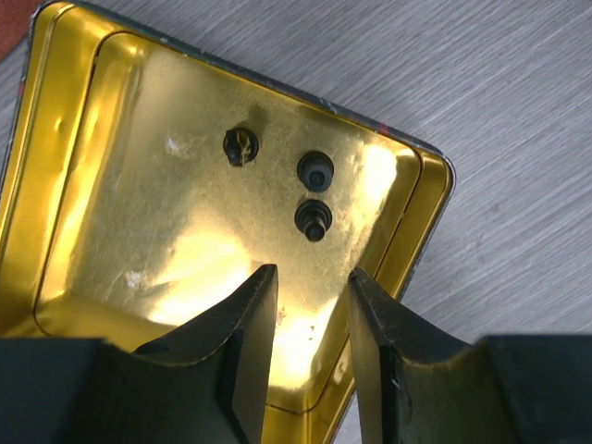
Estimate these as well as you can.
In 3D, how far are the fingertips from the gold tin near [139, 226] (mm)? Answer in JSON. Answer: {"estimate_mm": 112}
